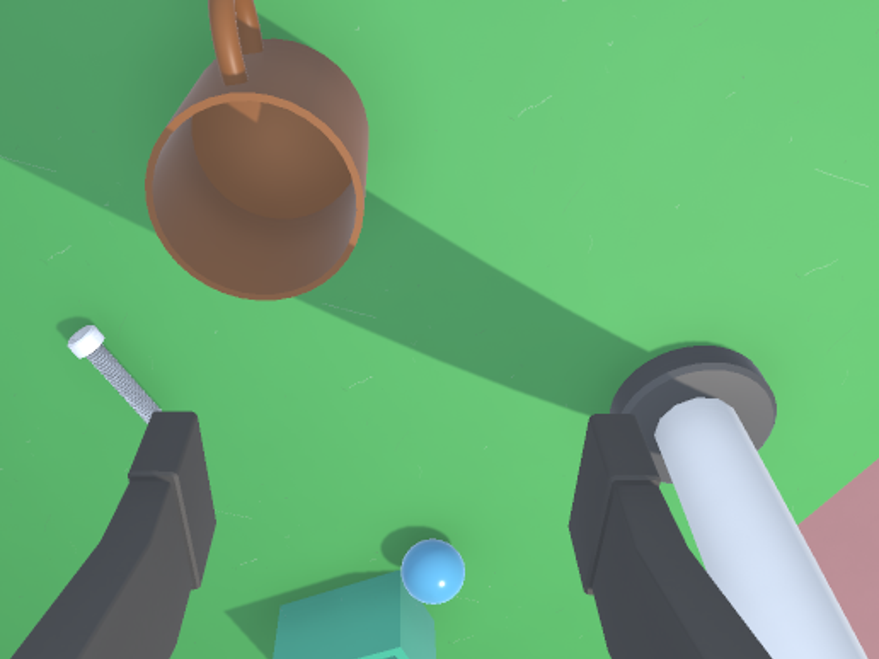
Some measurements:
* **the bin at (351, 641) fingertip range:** 43 centimetres
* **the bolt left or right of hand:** left
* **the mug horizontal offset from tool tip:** 6 centimetres to the left
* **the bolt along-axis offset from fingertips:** 27 centimetres
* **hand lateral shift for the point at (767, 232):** 19 centimetres to the right
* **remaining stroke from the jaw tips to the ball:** 25 centimetres
